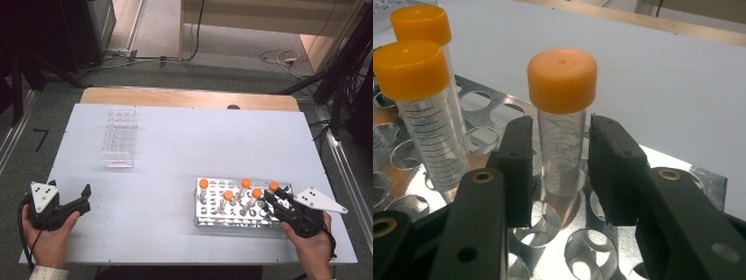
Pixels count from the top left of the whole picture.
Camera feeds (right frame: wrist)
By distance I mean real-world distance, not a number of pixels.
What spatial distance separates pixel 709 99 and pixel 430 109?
281 mm

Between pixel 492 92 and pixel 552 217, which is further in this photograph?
pixel 492 92

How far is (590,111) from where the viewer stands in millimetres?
256

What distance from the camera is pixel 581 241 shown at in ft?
0.306

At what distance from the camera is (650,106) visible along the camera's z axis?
0.265 metres

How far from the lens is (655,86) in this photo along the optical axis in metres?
0.288

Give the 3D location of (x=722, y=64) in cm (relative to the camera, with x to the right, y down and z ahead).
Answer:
(20.0, -9.3, 32.5)

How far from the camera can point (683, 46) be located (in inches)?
13.96

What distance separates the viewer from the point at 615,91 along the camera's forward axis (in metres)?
0.280

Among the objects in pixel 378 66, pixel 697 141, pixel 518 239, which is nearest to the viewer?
pixel 378 66

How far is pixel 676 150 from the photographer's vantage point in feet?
0.741

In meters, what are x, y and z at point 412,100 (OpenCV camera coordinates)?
(-0.045, -0.012, 0.075)

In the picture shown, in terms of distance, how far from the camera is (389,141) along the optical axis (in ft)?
0.401

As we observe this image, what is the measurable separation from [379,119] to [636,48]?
315 millimetres

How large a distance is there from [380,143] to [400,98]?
6.6 centimetres

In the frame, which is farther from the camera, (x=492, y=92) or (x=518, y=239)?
(x=492, y=92)

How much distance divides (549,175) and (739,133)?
0.226 metres
